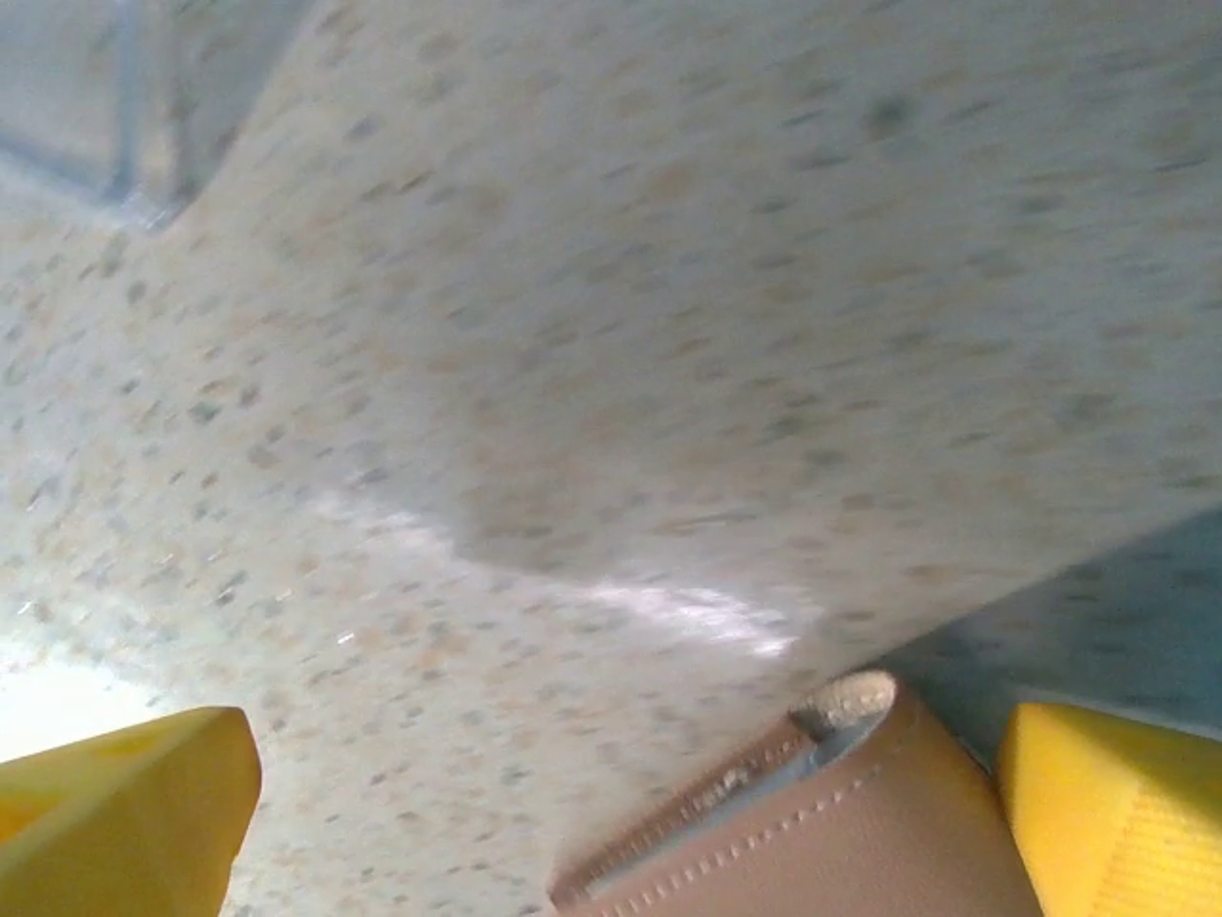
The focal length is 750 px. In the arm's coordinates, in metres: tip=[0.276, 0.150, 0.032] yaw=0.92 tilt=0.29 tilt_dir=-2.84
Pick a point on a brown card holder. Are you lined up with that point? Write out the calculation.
Brown card holder: pixel (841, 822)
Spot straight below the gripper: (660, 647)
Offset right in the image ≈ 0.027 m
Offset up in the image ≈ -0.009 m
Image right, in the arm's axes = (cos(yaw), sin(yaw)) = (cos(0.92), sin(0.92)) = (0.606, 0.796)
Image up, in the arm's axes = (-sin(yaw), cos(yaw)) = (-0.796, 0.606)
Move = offset right × image right + offset up × image up = 0.027 × (0.606, 0.796) + (-0.009) × (-0.796, 0.606) = (0.024, 0.016) m
New position = tip + move = (0.276, 0.150) + (0.024, 0.016) = (0.300, 0.166) m
Distance to move = √(0.024² + 0.016²) = 0.029 m
Lined up (within 0.02 m)? 0.029 ≥ 0.02, so no
